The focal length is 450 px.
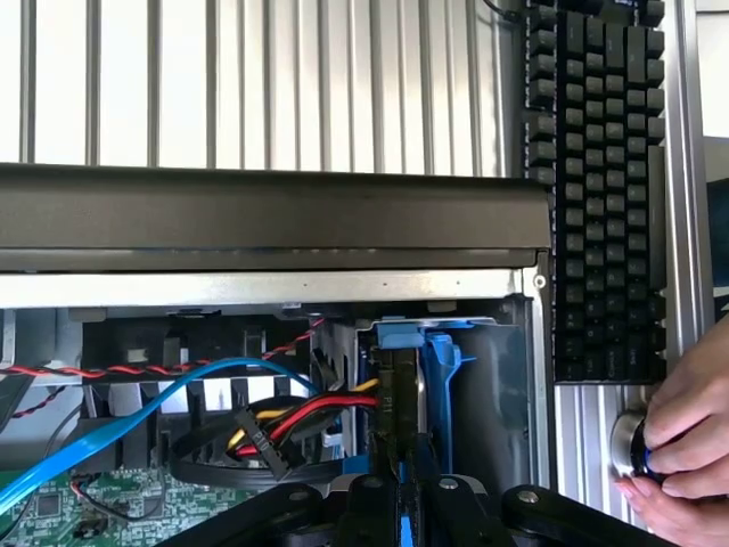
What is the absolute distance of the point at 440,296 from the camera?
16.4cm

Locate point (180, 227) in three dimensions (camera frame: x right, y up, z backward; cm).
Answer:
(-6.1, 1.7, -14.8)

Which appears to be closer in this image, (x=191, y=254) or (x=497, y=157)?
(x=191, y=254)

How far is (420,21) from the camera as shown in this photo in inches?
14.06

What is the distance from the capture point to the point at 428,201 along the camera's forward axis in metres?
0.166

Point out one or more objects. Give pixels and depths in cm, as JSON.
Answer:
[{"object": "keyboard", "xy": [598, 194], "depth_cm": 34.1}, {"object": "disk", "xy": [401, 393], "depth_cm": 17.9}]

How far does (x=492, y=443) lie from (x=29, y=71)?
1.221ft

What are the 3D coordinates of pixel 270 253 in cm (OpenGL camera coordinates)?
(-3.2, 0.9, -15.4)

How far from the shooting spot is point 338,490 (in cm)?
10.9

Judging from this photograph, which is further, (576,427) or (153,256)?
(576,427)

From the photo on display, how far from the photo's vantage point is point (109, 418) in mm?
207

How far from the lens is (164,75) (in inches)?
12.50

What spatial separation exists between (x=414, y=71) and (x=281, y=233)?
0.257m

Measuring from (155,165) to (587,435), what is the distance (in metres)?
0.391

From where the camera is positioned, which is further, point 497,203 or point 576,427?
point 576,427

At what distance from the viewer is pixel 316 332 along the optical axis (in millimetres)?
223

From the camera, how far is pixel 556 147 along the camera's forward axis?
0.342 metres

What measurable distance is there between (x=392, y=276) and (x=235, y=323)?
0.093 metres
